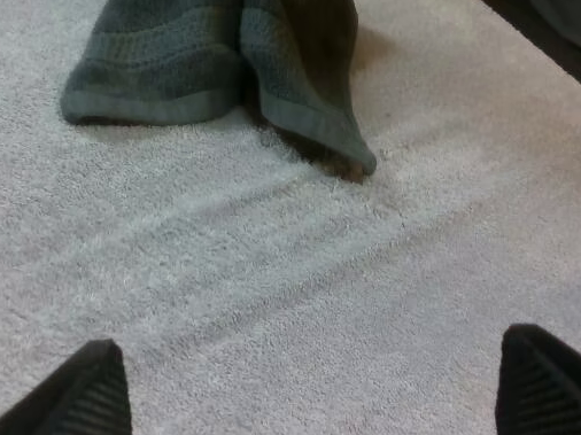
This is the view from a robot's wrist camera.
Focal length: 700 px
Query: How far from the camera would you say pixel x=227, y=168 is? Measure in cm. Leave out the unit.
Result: 44.2
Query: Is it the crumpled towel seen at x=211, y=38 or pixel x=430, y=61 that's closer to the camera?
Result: crumpled towel seen at x=211, y=38
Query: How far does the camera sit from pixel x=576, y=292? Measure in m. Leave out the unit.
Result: 0.475
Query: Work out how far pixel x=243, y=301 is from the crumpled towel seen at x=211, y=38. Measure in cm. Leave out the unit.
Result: 17.9
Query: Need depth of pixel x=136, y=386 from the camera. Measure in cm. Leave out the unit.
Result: 33.0
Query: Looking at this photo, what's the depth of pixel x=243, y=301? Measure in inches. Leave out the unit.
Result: 15.0
